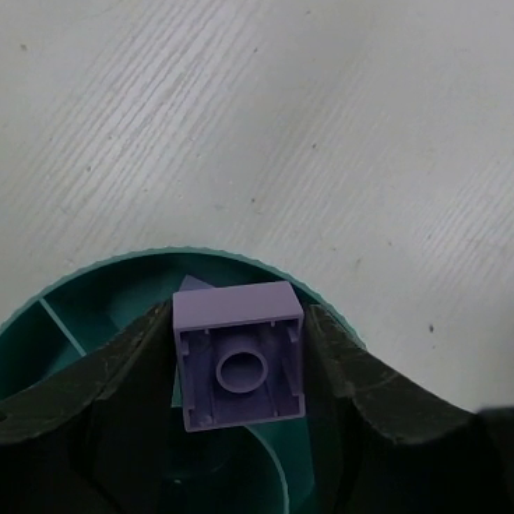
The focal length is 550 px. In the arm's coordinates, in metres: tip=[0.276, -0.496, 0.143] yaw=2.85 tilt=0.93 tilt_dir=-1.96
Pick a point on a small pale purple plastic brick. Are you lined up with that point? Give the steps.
Small pale purple plastic brick: pixel (236, 333)
Going straight down, the gripper lands at: (236, 316)
Gap right in the picture: about -0.001 m
Gap up in the picture: about -0.002 m
Picture right, in the arm's axes = (cos(yaw), sin(yaw)) = (cos(2.85), sin(2.85)) = (-0.958, 0.287)
Picture up, in the arm's axes = (-sin(yaw), cos(yaw)) = (-0.287, -0.958)
Move = gap right * picture right + gap up * picture up = -0.001 * (-0.958, 0.287) + (-0.002) * (-0.287, -0.958) = (0.002, 0.002) m
New position = tip + move = (0.276, -0.496) + (0.002, 0.002) = (0.278, -0.494) m
Distance to move = sqrt(0.002^2 + 0.002^2) = 0.003 m
Lined up (within 0.02 m)? 0.003 < 0.02, so yes
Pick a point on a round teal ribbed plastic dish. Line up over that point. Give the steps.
Round teal ribbed plastic dish: pixel (236, 507)
Going straight down, the gripper lands at: (236, 316)
Gap right in the picture: about 0.004 m
Gap up in the picture: about -0.075 m
Picture right, in the arm's axes = (cos(yaw), sin(yaw)) = (cos(2.85), sin(2.85)) = (-0.958, 0.287)
Picture up, in the arm's axes = (-sin(yaw), cos(yaw)) = (-0.287, -0.958)
Move = gap right * picture right + gap up * picture up = 0.004 * (-0.958, 0.287) + (-0.075) * (-0.287, -0.958) = (0.018, 0.073) m
New position = tip + move = (0.276, -0.496) + (0.018, 0.073) = (0.294, -0.423) m
Distance to move = sqrt(0.018^2 + 0.073^2) = 0.075 m
Already lined up (within 0.02 m)? 0.075 >= 0.02, so no
